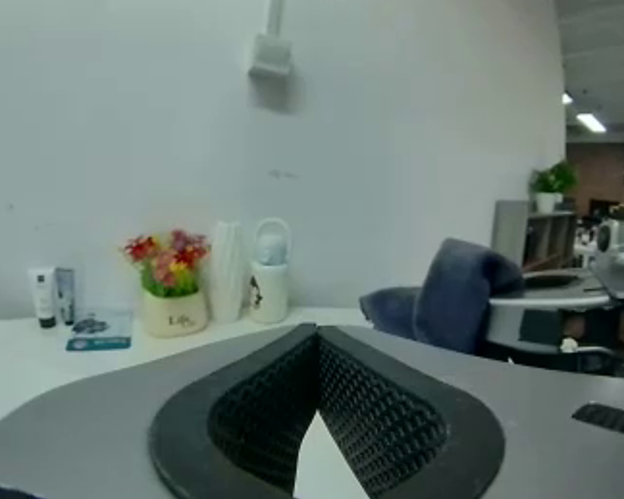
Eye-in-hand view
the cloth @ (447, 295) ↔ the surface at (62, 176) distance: 66.0 centimeters
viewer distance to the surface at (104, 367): 41.4 centimeters
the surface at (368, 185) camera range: 78.5 centimeters
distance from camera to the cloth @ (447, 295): 16.6 centimeters
